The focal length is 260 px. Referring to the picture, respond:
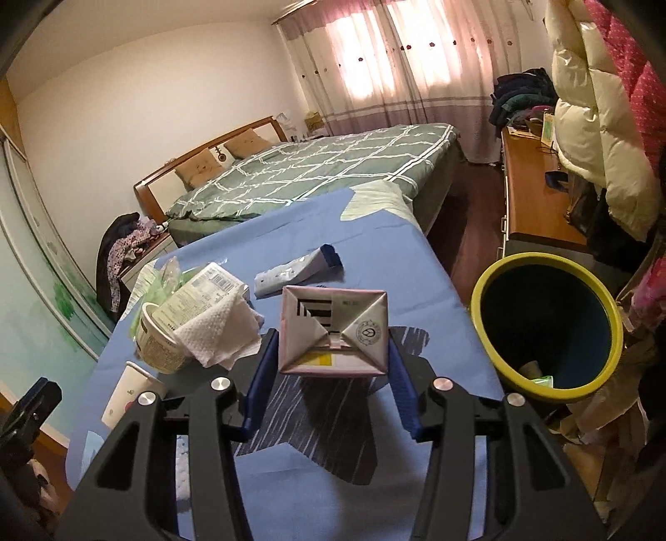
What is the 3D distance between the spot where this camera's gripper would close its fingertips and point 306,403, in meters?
0.106

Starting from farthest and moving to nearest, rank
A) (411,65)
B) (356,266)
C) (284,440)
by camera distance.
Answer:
(411,65) > (356,266) > (284,440)

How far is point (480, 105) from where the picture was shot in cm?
190.2

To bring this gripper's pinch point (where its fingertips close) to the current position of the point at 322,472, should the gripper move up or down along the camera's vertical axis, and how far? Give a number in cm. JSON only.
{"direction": "down", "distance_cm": 11.3}

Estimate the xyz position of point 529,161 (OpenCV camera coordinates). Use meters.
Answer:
(0.944, -0.524, 0.850)

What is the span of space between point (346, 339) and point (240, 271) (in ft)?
1.116

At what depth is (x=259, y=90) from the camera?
2.602m

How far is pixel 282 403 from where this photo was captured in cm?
20.5

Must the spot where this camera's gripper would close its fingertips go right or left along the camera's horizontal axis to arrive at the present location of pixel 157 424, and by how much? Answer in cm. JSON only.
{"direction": "left", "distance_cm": 5.3}

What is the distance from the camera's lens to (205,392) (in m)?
0.070

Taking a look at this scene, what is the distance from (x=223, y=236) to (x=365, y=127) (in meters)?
3.097

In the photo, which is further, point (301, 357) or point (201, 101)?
point (201, 101)

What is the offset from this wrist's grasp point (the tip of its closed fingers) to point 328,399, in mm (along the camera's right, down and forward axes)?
(-3, 71, 68)

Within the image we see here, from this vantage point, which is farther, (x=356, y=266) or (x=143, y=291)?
(x=143, y=291)

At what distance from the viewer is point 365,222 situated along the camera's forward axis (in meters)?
0.397

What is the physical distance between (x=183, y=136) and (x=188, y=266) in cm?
245.6

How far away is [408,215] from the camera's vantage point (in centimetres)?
38.9

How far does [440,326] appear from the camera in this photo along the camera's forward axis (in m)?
0.220

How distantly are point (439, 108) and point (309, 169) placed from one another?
1881 millimetres

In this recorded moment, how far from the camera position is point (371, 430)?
16.6cm

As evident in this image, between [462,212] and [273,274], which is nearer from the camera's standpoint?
[273,274]

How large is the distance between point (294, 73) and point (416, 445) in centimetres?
417.0

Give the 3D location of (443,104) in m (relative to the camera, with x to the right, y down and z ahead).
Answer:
(1.267, -1.878, 2.196)

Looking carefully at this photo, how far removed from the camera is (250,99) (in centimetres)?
255.1

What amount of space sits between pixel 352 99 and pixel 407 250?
3.291m

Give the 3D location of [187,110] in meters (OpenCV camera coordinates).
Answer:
(-1.530, -1.745, 2.021)

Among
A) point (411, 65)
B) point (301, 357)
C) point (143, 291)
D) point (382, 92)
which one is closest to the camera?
point (301, 357)
